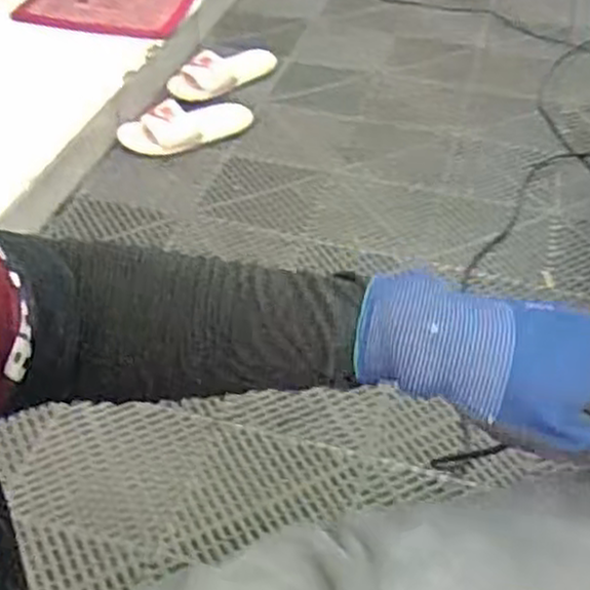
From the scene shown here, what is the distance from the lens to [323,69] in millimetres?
1714

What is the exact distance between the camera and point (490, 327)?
1.304 ft

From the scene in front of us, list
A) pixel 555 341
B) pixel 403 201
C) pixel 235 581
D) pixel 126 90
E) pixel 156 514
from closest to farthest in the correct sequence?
pixel 555 341
pixel 235 581
pixel 156 514
pixel 403 201
pixel 126 90

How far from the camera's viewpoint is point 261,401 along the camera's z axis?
1.02 meters

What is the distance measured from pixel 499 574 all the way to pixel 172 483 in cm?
60.0

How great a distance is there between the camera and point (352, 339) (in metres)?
0.41

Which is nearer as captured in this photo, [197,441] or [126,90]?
[197,441]

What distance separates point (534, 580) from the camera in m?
0.42

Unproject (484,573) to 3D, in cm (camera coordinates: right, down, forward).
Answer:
(10.0, 14.6, 42.4)

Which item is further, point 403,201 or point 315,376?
point 403,201

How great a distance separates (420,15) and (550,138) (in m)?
0.50

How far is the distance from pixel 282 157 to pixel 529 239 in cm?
44.8

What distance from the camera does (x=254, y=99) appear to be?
1524mm

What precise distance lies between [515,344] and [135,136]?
3.681 feet

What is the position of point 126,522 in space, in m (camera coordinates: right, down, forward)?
(-0.190, 0.257, 0.921)

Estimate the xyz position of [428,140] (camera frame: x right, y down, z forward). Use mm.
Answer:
(241, -279, 1468)

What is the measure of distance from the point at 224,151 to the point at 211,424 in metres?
0.58

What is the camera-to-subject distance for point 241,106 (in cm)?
150.9

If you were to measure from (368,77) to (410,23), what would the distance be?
0.22 metres

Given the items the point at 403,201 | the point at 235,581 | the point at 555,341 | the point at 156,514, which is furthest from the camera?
the point at 403,201

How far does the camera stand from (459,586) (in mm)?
422

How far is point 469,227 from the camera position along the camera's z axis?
1338 millimetres

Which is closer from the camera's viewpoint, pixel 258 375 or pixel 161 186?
pixel 258 375
